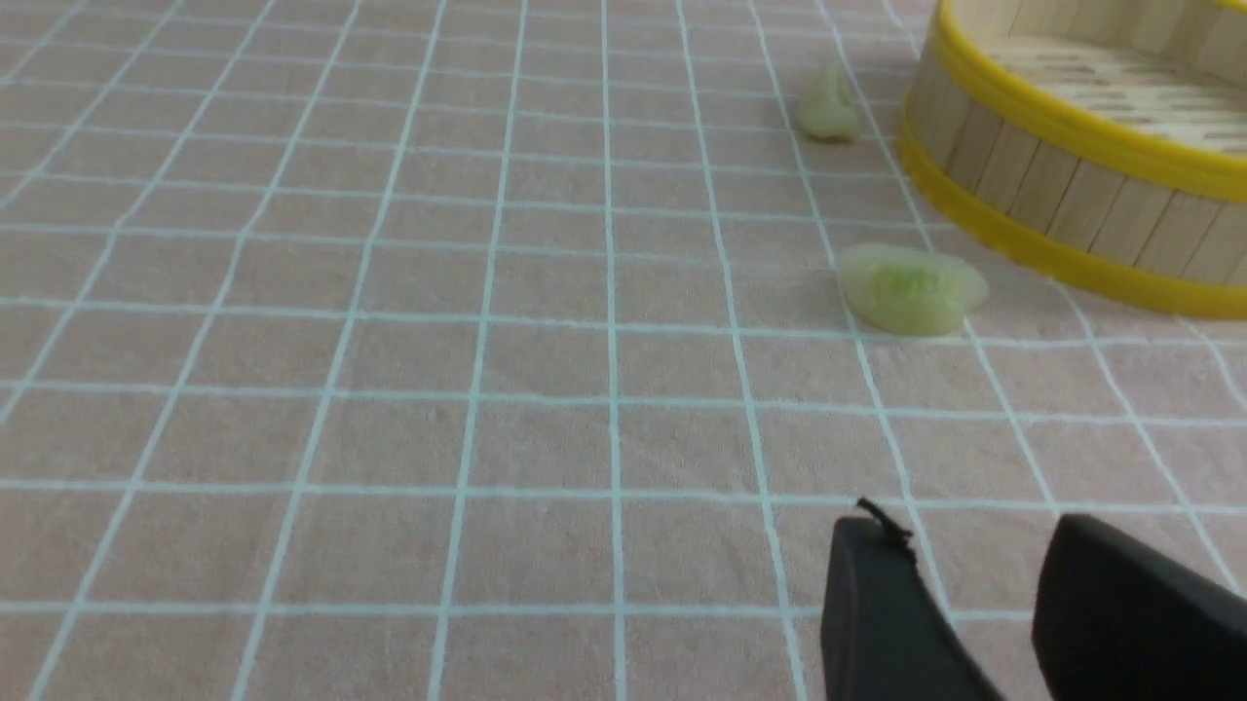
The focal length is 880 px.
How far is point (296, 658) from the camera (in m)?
0.225
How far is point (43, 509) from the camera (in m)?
0.250
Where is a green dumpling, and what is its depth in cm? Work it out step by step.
Pixel: (916, 290)
Endpoints: (840, 282), (982, 303)
Apparent size = sqrt((982 - 840)**2 + (303 - 282)**2) = 144 px
True size ~ 5.8 cm
Distance = focal length * true size / apparent size = 880 * 5.8 / 144 = 35.4 cm
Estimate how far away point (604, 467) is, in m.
0.281
